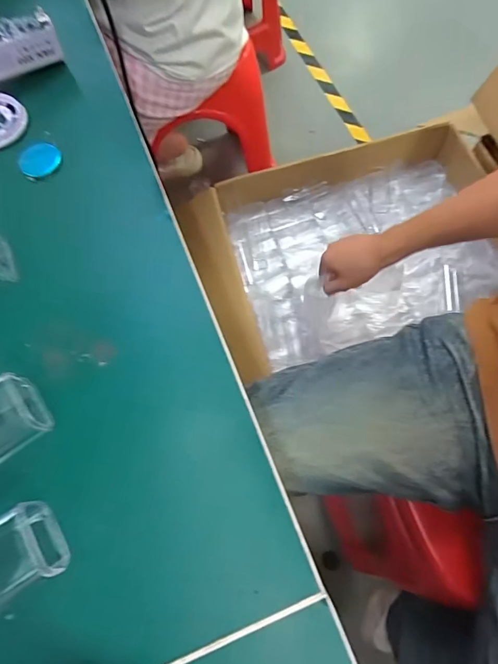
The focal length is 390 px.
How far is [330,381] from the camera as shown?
1.360ft

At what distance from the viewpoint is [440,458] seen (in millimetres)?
391

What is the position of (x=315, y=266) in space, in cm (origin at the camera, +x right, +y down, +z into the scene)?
(13.4, -13.2, 77.8)

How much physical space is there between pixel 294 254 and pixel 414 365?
0.456 metres

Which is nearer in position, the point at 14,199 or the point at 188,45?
the point at 14,199

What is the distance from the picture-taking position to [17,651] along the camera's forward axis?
202mm

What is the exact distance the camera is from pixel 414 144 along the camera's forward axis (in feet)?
2.634

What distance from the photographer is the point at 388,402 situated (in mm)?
390

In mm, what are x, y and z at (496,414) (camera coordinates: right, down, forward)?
(231, 77, 364)

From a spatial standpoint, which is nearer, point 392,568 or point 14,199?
point 14,199

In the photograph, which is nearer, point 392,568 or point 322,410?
point 322,410

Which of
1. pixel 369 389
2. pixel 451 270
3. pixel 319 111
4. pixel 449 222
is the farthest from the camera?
pixel 319 111

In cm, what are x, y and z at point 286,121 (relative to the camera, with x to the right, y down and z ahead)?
(11.9, -66.9, 124.0)

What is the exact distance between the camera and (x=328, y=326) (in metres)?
0.764

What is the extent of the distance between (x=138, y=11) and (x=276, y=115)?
778mm

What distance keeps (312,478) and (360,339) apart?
0.391m

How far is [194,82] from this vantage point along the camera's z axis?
634 mm

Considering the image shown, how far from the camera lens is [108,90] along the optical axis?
333 mm

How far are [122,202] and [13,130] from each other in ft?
0.325

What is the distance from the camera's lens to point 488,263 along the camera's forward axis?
763mm

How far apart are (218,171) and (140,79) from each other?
1.793 ft

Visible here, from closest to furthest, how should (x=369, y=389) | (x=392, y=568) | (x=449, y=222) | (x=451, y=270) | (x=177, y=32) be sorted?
(x=369, y=389) → (x=449, y=222) → (x=177, y=32) → (x=392, y=568) → (x=451, y=270)

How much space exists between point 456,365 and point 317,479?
182 millimetres
